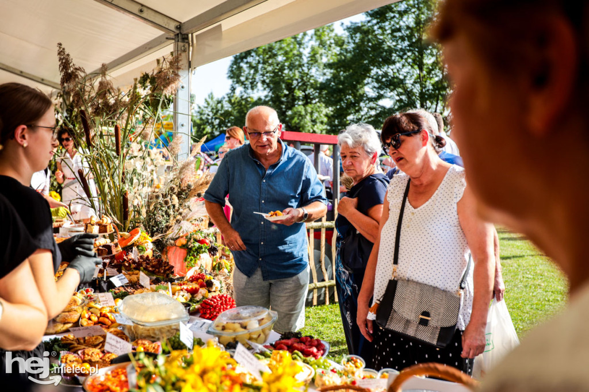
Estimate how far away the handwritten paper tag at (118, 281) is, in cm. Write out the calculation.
Edge pixels: (112, 283), (126, 277)
True size ≈ 9.3 cm
Apparent size = √((126 - 112)² + (283 - 277)²) = 15 px
Focal length ≈ 430 px
Distance = focal length · true size / apparent size = 430 · 9.3 / 15 = 266.6 cm
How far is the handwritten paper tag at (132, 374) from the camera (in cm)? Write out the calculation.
Edge pixels: (130, 363), (134, 388)
True size ≈ 6.8 cm
Apparent size = √((134 - 130)² + (388 - 363)²) = 25 px
Distance = focal length · true size / apparent size = 430 · 6.8 / 25 = 117.0 cm
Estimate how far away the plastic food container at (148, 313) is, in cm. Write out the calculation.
Edge pixels: (116, 319), (188, 318)
True size ≈ 30.2 cm
Apparent size = √((188 - 116)² + (319 - 318)²) = 72 px
Distance = focal length · true size / apparent size = 430 · 30.2 / 72 = 180.4 cm
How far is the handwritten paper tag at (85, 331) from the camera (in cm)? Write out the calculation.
Edge pixels: (70, 333), (104, 329)
True size ≈ 14.9 cm
Apparent size = √((104 - 70)² + (333 - 329)²) = 34 px
Distance = focal length · true size / apparent size = 430 · 14.9 / 34 = 188.4 cm
